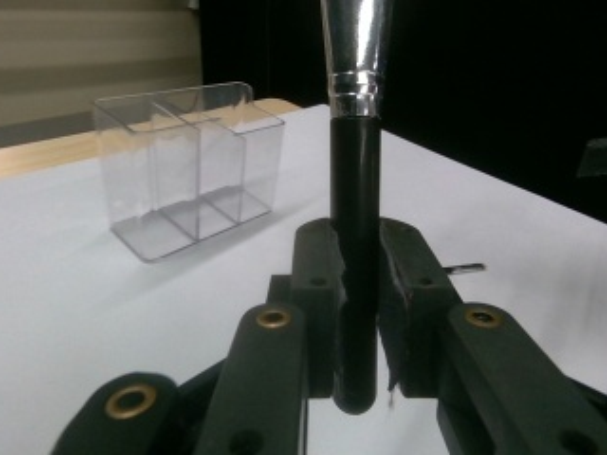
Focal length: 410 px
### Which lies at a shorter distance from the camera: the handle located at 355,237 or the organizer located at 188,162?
The handle

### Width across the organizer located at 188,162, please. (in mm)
133 millimetres

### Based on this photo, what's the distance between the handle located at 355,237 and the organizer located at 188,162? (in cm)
21.6 centimetres

